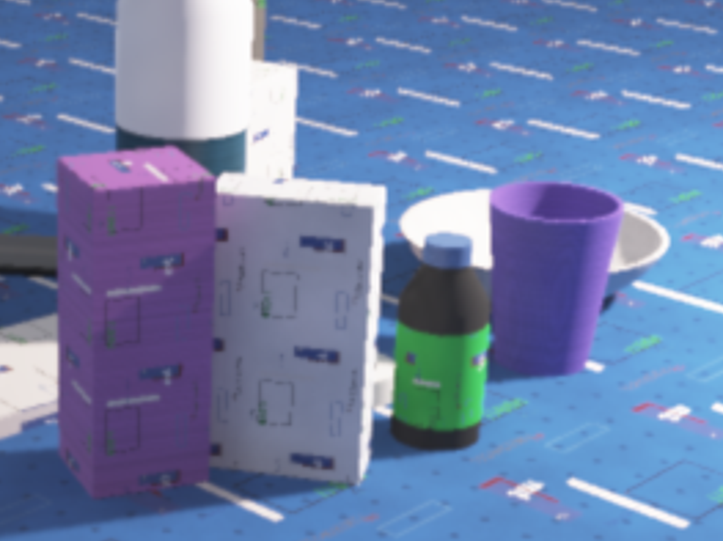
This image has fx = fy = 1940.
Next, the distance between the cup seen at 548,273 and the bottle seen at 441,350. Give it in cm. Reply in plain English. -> It comes to 14 cm.
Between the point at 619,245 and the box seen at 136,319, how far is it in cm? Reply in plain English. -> It comes to 53 cm.
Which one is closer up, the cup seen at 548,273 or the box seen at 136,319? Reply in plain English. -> Closer: the box
